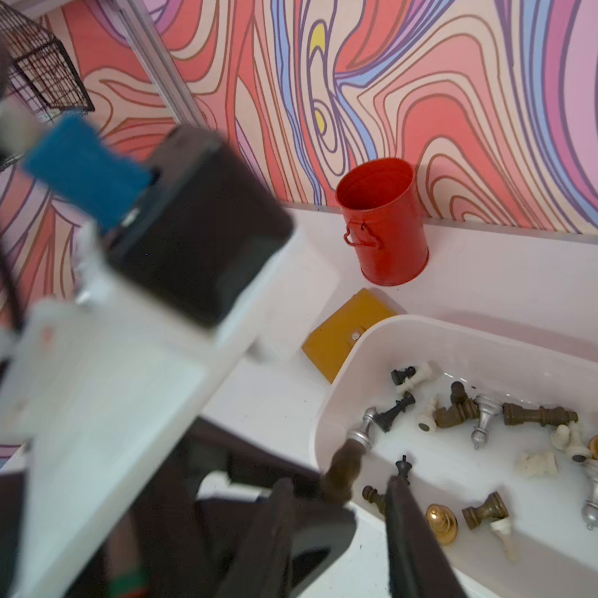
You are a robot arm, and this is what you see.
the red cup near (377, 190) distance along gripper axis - 17 inches
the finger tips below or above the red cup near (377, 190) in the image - below
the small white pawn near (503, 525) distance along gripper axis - 5 inches
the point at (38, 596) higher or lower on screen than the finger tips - lower
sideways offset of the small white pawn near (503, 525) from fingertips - right 5 inches
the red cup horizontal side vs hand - right
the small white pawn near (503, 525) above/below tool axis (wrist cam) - down 7 inches
